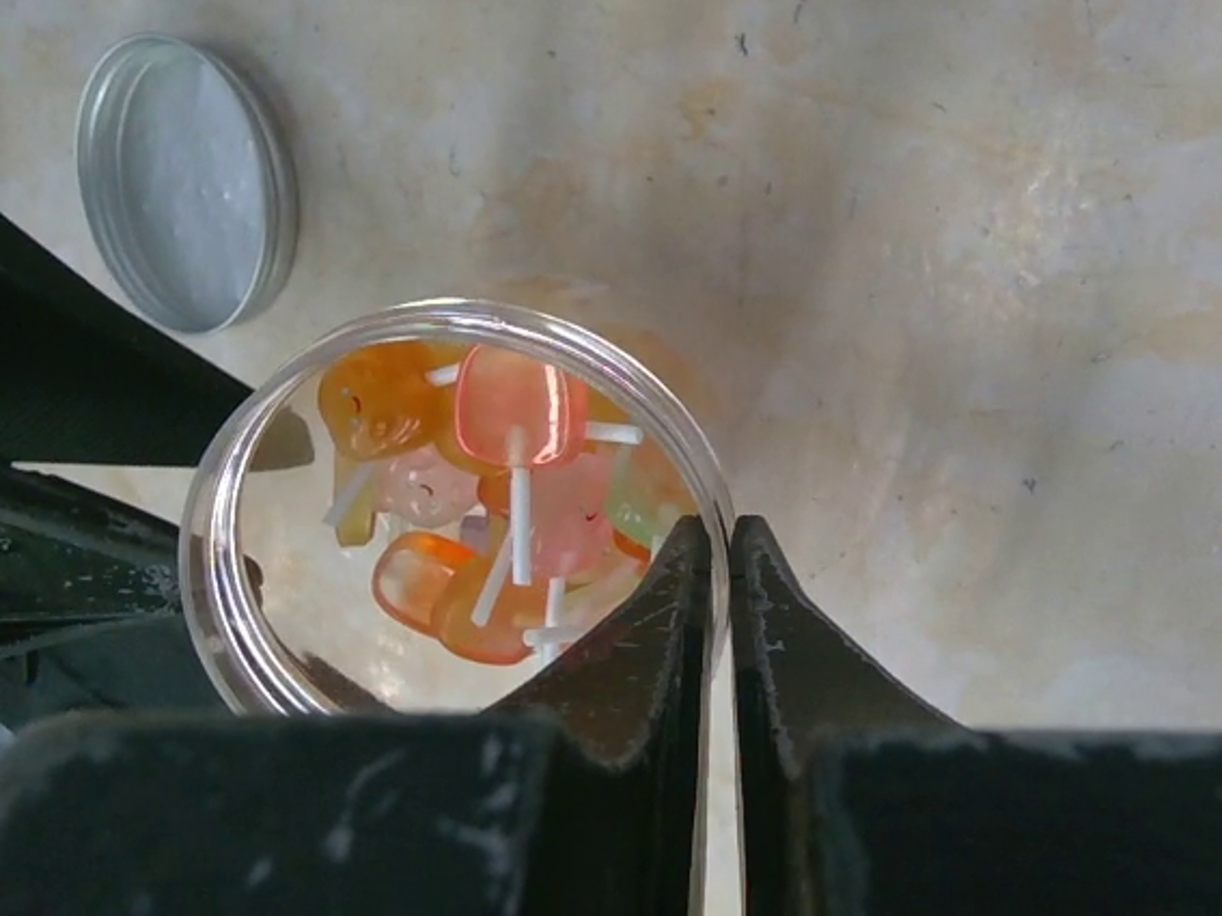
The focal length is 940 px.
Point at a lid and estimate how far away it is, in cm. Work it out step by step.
Position in the image: (182, 160)
Endpoints: (136, 35), (231, 322)
Apparent size = √((231 - 136)² + (322 - 35)²) = 302 px
Actual size ≈ 8.6 cm
Depth = focal length × actual size / apparent size = 940 × 8.6 / 302 = 26.8 cm
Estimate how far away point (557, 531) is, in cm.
16.7
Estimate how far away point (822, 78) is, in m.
0.189
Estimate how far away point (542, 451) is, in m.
0.163
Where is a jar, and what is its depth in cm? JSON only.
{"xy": [302, 651], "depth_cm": 15.7}
